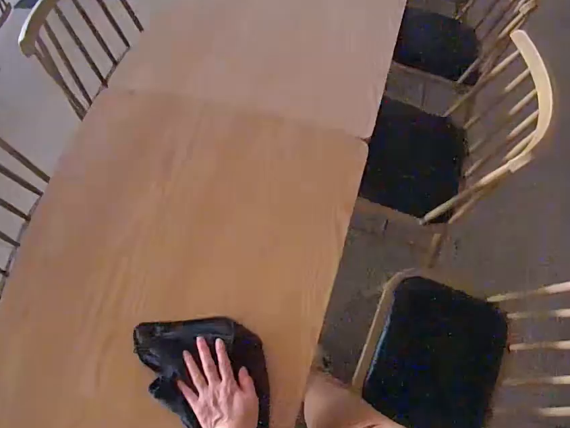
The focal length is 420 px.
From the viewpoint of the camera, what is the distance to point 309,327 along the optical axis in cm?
64.4

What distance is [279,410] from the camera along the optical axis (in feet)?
1.954

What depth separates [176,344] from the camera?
627 millimetres

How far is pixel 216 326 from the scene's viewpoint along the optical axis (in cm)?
64.5

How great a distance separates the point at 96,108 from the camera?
3.397 feet
